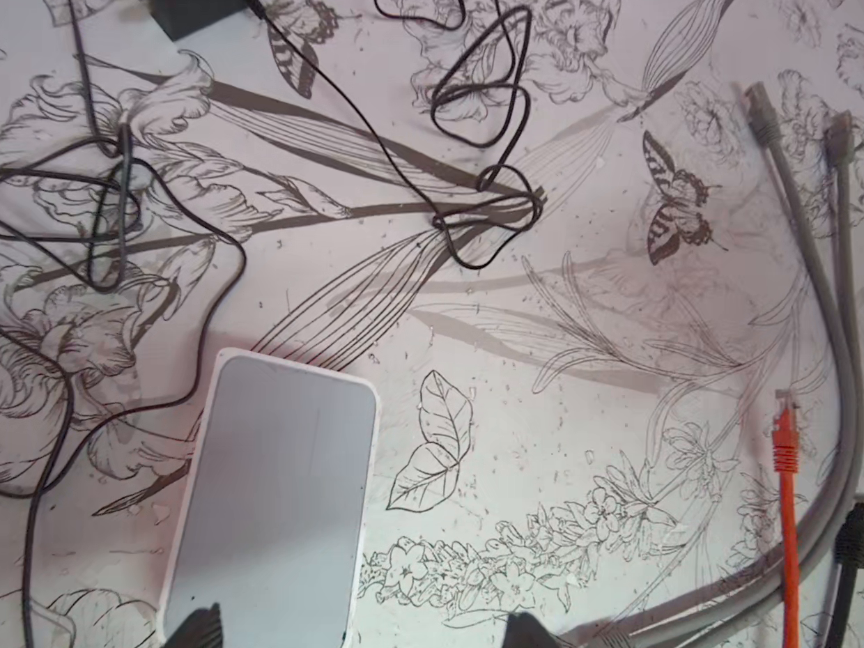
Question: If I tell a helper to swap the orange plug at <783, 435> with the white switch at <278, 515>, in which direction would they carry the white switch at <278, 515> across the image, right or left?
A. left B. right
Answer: B. right

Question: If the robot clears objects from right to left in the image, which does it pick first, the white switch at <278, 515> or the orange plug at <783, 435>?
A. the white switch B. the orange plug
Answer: B. the orange plug

